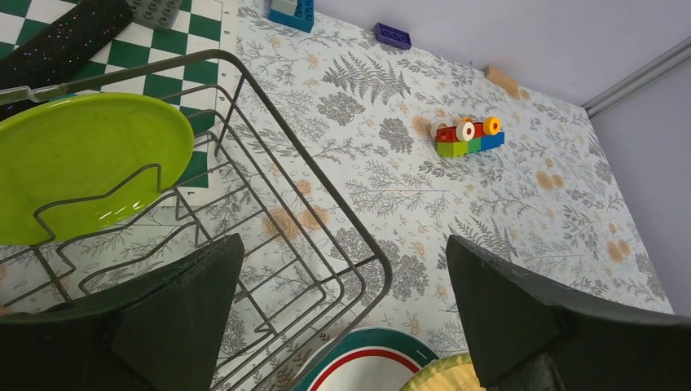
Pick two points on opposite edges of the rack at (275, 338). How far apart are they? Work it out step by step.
True size ≈ 22.5 cm
Edges: (37, 219), (358, 219)
Apparent size = 358 − 37 = 321 px
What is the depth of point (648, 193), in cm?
70.8
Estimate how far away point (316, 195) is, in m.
0.411
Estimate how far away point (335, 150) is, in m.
0.452
